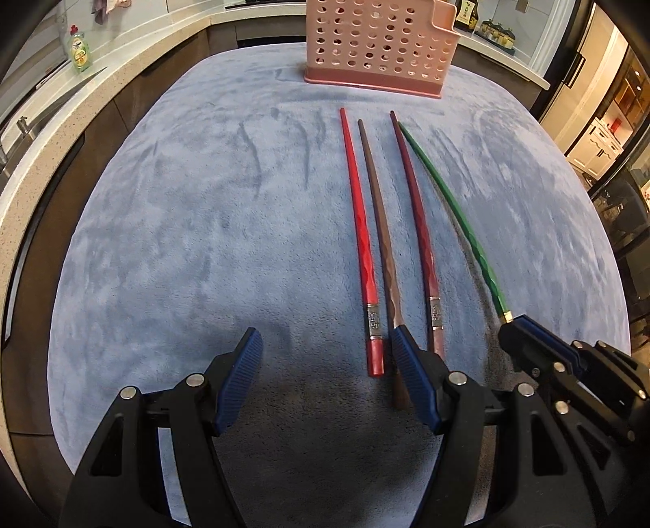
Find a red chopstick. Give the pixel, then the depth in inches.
[360, 228], 6.2 inches
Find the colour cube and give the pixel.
This image doesn't seem to have a colour cube in it.
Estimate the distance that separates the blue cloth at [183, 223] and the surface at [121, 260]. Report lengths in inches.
~2.4 inches
